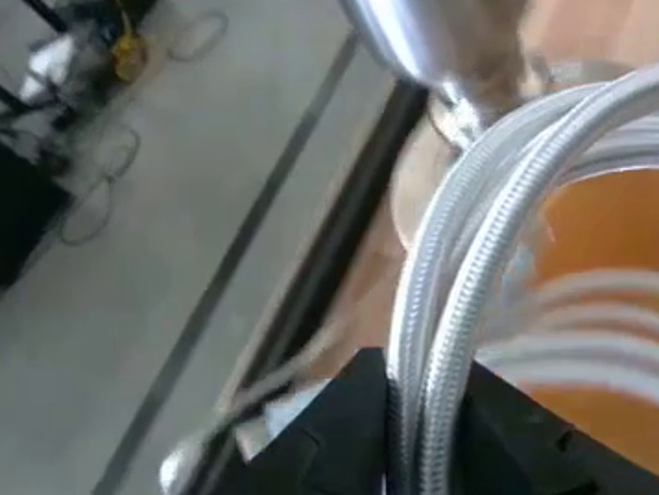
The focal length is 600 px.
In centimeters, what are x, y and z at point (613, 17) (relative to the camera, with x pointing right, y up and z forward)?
(15.4, 12.4, 31.8)

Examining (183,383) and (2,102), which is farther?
(2,102)

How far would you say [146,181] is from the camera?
2.183 m

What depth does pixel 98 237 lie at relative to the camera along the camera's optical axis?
7.048ft

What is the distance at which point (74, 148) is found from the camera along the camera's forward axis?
2.609 m

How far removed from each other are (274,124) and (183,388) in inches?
35.08

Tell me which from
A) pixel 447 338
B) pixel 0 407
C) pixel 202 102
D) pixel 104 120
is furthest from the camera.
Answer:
pixel 104 120

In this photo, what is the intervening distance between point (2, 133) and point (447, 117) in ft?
9.931

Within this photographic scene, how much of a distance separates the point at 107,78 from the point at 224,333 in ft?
5.718

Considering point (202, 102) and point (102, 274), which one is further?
point (202, 102)

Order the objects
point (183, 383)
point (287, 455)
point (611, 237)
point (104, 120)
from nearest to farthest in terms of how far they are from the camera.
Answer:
1. point (287, 455)
2. point (611, 237)
3. point (183, 383)
4. point (104, 120)

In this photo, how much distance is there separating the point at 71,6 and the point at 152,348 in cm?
197.8

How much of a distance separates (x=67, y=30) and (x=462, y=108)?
3.114 m

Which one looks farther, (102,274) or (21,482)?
(102,274)

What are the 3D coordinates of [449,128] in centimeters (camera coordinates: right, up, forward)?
(4.6, 4.5, 22.8)

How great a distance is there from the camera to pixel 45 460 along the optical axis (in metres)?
1.698

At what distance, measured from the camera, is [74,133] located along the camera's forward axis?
8.813 ft

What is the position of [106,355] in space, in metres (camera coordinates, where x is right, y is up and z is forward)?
(-0.663, -0.323, 1.801)

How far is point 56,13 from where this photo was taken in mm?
2889

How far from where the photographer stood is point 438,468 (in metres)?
0.085

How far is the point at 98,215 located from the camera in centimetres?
222.9

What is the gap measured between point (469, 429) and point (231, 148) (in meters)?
2.007

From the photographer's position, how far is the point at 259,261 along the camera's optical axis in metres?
1.678
